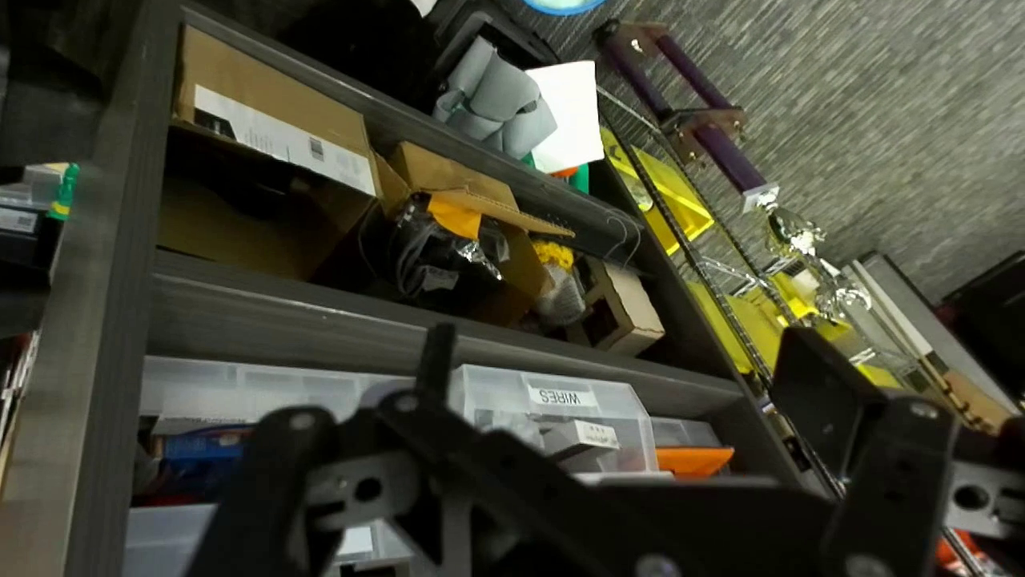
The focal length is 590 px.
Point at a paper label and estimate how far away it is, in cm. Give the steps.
Position in the image: (268, 135)
Opposite edges: (194, 103), (373, 180)
Size in pixels = √((373 - 194)² + (180 - 103)²) = 195 px
Real size ≈ 20.4 cm
Depth = focal length × real size / size in pixels = 590 × 20.4 / 195 = 61.7 cm
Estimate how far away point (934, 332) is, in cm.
337.6
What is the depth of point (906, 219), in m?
3.455
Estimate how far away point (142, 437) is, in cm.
51.1
